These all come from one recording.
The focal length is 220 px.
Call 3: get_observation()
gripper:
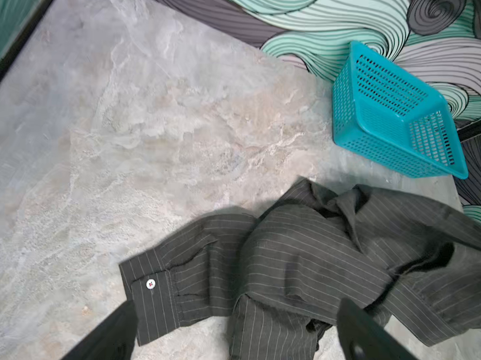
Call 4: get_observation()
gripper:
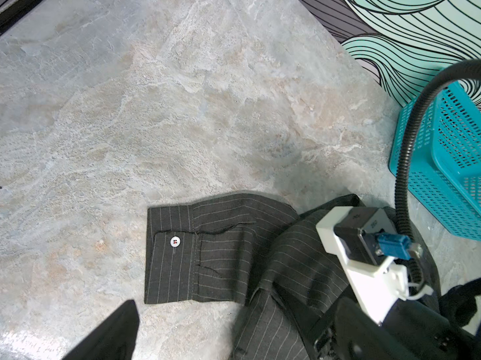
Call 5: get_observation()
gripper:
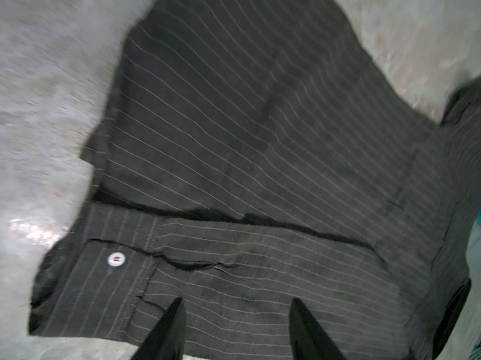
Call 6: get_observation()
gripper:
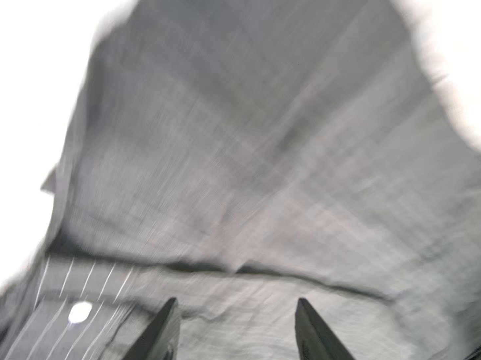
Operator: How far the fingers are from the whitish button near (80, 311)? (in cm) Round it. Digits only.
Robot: 15
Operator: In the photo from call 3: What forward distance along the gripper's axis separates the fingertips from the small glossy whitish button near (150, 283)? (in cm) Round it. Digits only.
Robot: 15
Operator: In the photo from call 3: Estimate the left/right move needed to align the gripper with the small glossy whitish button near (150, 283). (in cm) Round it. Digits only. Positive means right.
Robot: -12
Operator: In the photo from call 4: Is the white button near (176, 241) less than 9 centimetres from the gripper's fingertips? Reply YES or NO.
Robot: NO
